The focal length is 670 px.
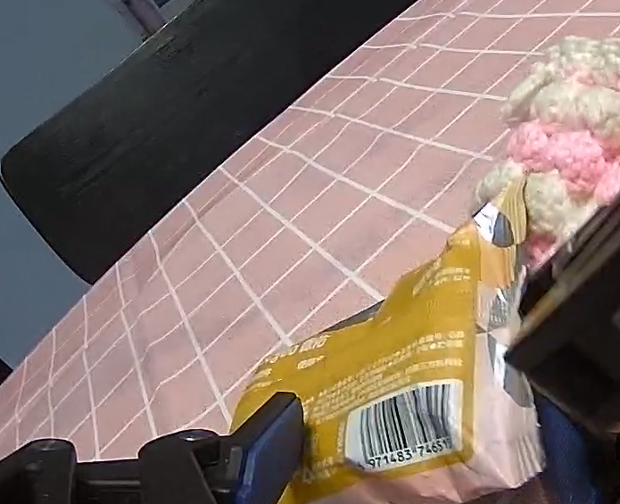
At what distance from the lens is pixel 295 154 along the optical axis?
0.445 m

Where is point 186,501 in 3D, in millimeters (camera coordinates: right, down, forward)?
(-18, 34, 86)

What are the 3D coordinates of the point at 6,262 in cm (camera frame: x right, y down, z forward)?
(-87.4, 3.2, 177.6)

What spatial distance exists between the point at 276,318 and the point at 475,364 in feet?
0.558

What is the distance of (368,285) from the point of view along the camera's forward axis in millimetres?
268

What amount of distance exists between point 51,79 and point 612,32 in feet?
5.478

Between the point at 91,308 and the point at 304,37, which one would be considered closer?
the point at 91,308

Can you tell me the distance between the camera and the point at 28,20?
63.63 inches

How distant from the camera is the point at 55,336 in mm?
518

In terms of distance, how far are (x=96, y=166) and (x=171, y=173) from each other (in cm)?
7.2

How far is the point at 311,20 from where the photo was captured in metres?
0.608

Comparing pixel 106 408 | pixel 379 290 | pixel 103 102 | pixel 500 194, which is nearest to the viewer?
pixel 500 194

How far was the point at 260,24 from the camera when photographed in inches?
23.83

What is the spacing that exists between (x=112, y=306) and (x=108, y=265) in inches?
5.36

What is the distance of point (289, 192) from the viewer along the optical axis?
0.402 metres

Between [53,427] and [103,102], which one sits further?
[103,102]

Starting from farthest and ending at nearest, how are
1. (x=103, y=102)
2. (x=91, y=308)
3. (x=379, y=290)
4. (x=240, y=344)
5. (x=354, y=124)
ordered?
(x=103, y=102) > (x=91, y=308) > (x=354, y=124) > (x=240, y=344) > (x=379, y=290)

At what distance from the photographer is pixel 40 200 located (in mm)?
583

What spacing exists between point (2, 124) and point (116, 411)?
157.9 centimetres

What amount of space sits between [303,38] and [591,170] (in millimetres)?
487

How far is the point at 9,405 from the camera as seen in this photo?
48.3cm

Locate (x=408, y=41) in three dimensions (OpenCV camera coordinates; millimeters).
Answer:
(70, -157, 477)

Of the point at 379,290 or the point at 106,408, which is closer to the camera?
the point at 379,290
